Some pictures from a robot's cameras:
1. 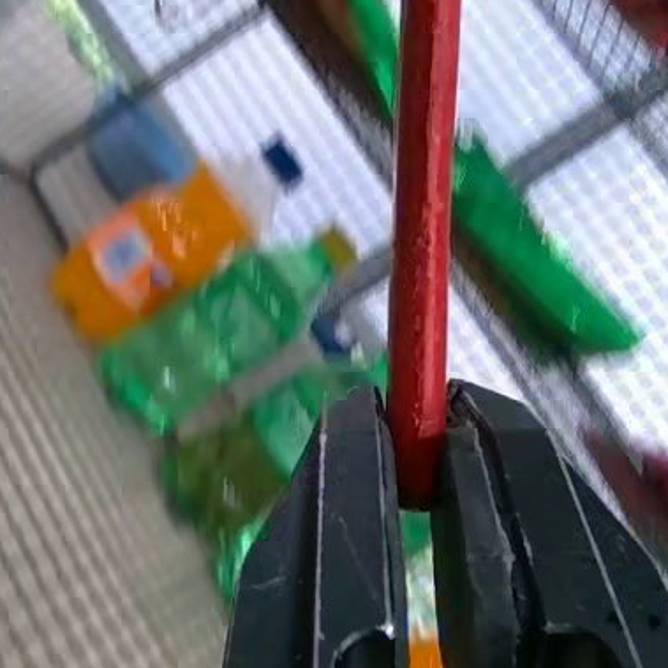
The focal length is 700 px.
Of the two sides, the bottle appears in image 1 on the left.
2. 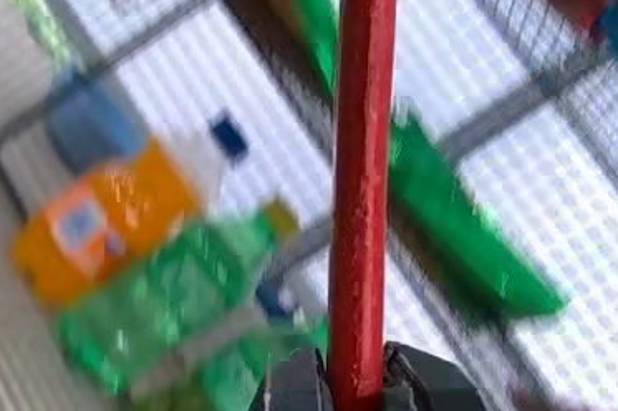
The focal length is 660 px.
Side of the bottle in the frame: left.
